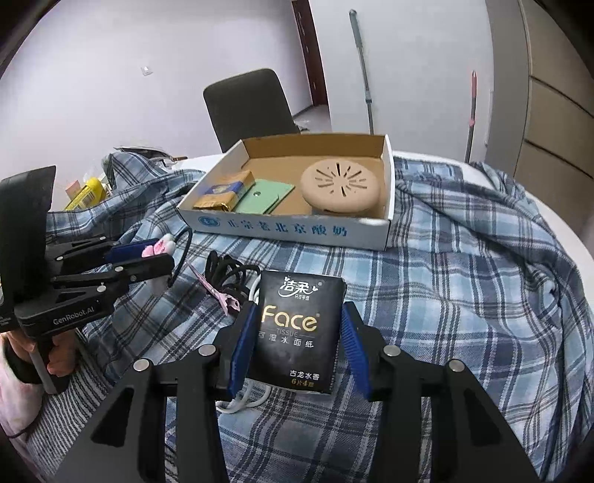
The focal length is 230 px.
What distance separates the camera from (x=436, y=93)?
80.1 centimetres

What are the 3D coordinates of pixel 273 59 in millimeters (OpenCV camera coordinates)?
(-304, -2589, 2326)

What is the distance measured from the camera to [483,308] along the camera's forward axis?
0.139m

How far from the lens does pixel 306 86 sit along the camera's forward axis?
3240 mm

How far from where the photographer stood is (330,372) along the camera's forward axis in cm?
10.1

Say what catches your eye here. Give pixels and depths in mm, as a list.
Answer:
- box [297,226]: 208 mm

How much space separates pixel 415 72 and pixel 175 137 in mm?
1825

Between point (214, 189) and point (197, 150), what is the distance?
195.0 cm

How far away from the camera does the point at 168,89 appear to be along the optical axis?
132.7 centimetres

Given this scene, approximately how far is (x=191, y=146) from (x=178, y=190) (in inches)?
73.06

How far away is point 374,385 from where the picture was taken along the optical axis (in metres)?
0.063

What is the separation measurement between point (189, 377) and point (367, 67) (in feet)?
4.408

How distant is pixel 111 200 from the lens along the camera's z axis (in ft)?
0.899

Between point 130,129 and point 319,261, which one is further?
point 130,129

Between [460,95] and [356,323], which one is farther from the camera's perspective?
[460,95]

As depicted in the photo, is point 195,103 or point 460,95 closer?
point 460,95

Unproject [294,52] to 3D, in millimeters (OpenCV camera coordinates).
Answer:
(-22, -3118, 2656)

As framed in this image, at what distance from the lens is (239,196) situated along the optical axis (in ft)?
0.900
